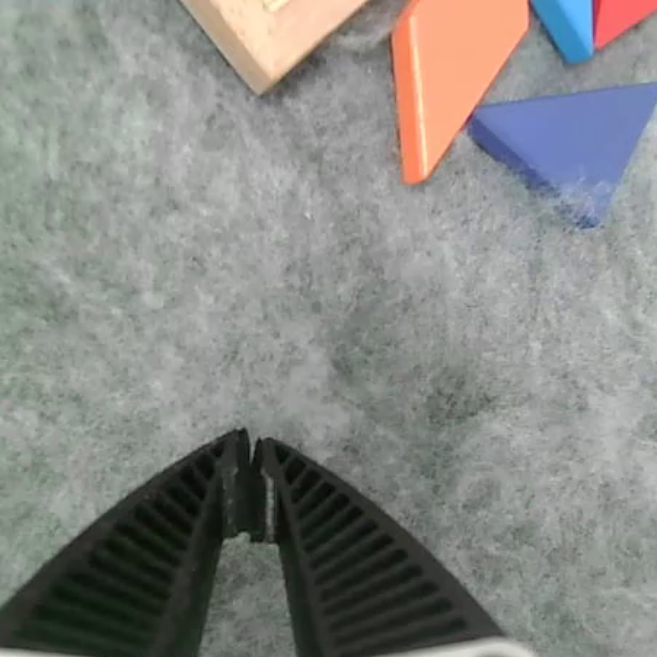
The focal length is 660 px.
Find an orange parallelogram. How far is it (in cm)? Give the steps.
Pixel: (452, 66)
Opposite edges: (390, 41), (480, 100)
Span in the image = sqrt((480 - 390)^2 + (100 - 41)^2) = 108 px
Actual span ≈ 2.4 cm
Depth = focal length * actual span / span in the image = 660 * 2.4 / 108 = 14.7 cm
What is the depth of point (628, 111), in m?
0.170
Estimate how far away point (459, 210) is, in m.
0.159
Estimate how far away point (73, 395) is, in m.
0.121
